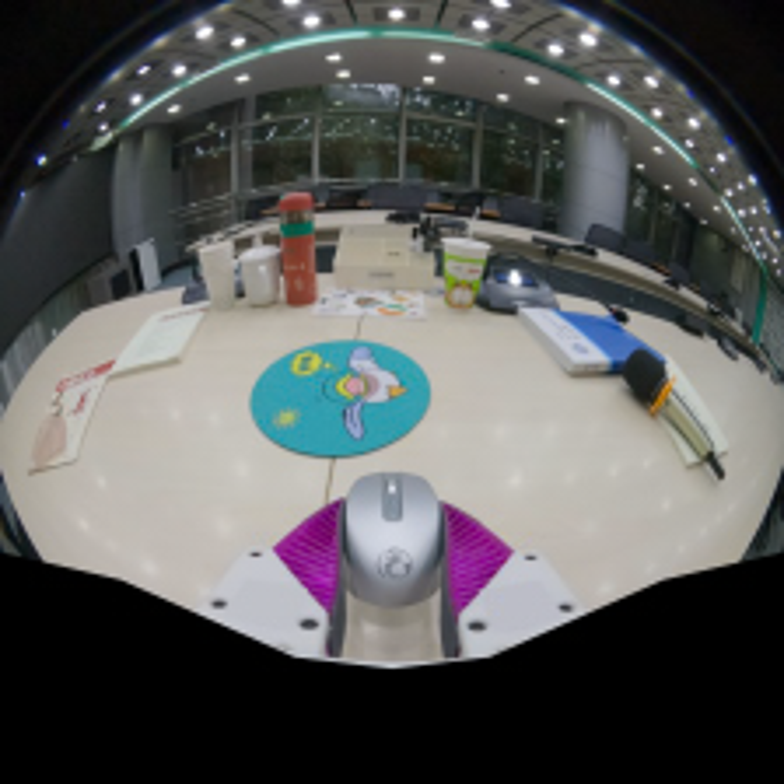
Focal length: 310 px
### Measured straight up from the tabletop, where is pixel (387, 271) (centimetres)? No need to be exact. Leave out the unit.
4

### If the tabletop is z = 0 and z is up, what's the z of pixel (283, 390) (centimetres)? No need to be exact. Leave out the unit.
0

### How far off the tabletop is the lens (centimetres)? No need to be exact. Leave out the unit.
23

